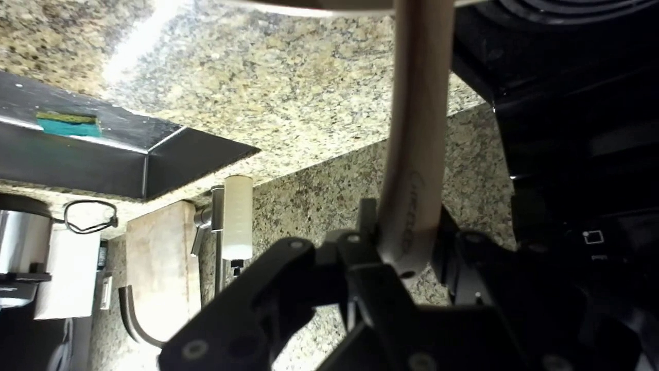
<question>Is the wooden spoon seen at (419, 129) more remote from the camera than pixel (375, 36)? Return a boolean.</question>
<answer>False</answer>
<question>Say the depth of pixel (496, 29).</question>
<answer>From the viewpoint of this photo, pixel (496, 29) is 32.2 centimetres away.</answer>
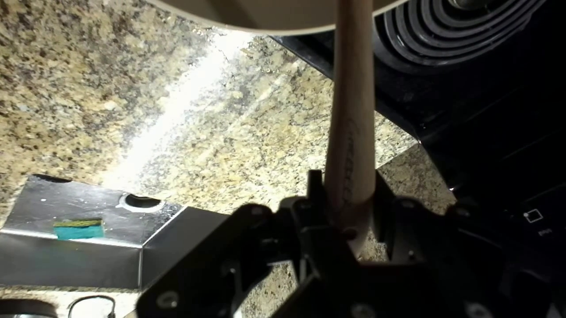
<question>Is pixel (87, 81) more remote from the camera than the spoon seen at (353, 97)? Return a boolean.</question>
<answer>True</answer>
<question>Say the depth of pixel (186, 76).</question>
<answer>From the viewpoint of this photo, pixel (186, 76) is 39.6 centimetres away.</answer>
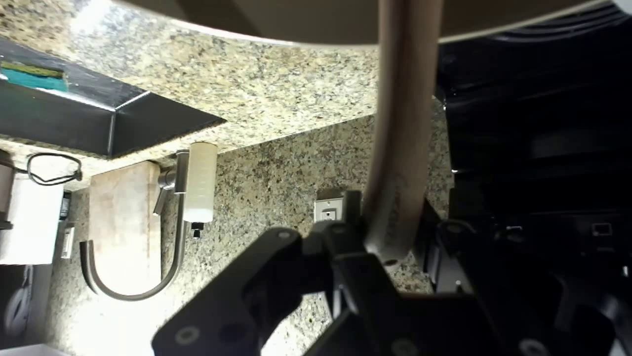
<question>Is the wooden spoon seen at (407, 113) more remote from the camera than pixel (299, 95)? Return a boolean.</question>
<answer>False</answer>
<question>Say the depth of pixel (16, 340).</question>
<answer>From the viewpoint of this photo, pixel (16, 340) is 154.1 centimetres away.</answer>
